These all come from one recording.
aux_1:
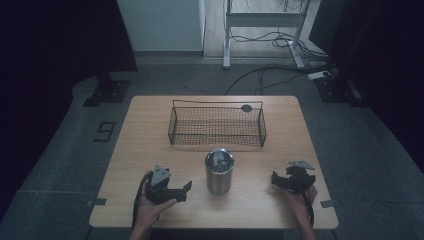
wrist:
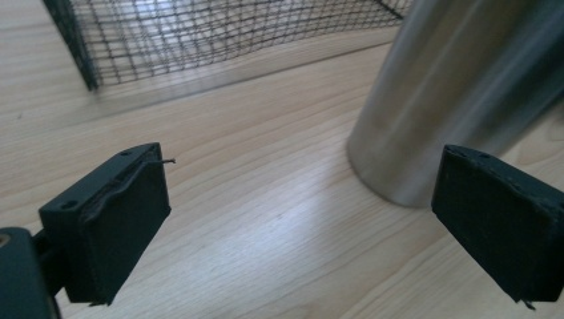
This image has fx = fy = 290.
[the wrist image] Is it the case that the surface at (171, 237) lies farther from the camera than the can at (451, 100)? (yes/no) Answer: Yes
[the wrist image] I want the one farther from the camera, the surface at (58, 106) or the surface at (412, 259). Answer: The surface at (58, 106)
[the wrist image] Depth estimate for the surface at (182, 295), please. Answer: 15.1 cm
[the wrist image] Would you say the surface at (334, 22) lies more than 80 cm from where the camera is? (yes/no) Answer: No
